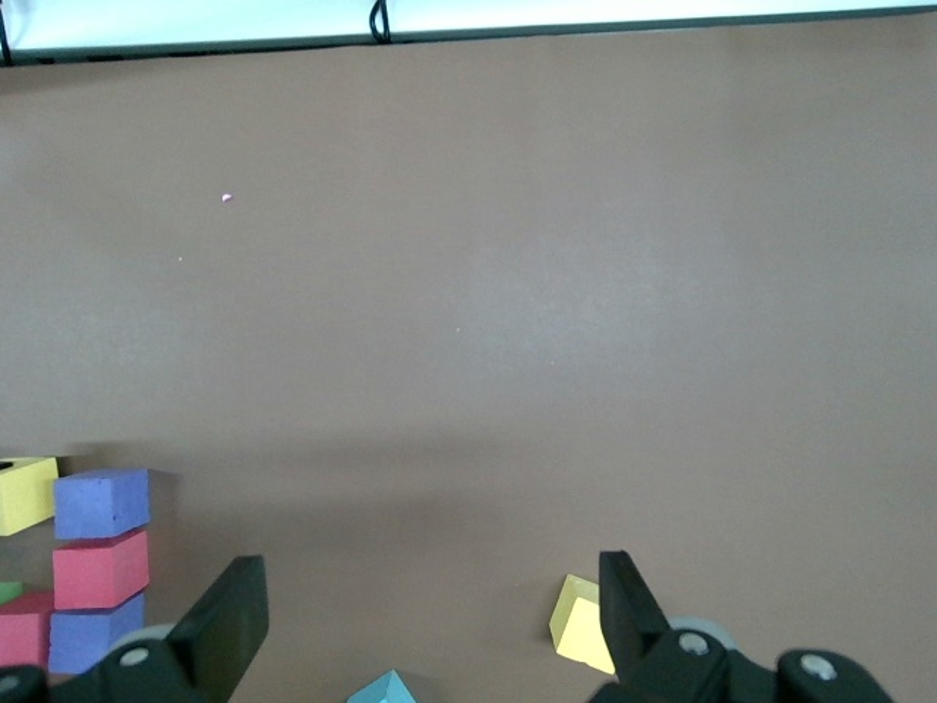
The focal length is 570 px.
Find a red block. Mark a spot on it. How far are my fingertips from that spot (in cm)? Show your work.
Where the fingertips would meet: pixel (434, 560), depth ≈ 16.4 cm
Red block: pixel (98, 571), depth ≈ 55.8 cm
Ahead = object depth - fingertip depth = 55.8 - 16.4 = 39.4 cm
Right of the fingertips ≈ -36.0 cm
Down from the fingertips ≈ 15.7 cm
Distance = sqrt(ahead^2 + right^2 + down^2) = sqrt(39.4^2 + (-36.0)^2 + 15.7^2) = 55.6 cm
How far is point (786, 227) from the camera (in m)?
0.601
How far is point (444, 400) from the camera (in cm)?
61.0
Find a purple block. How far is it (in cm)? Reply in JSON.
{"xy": [103, 504], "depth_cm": 55.8}
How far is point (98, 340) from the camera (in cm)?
62.3
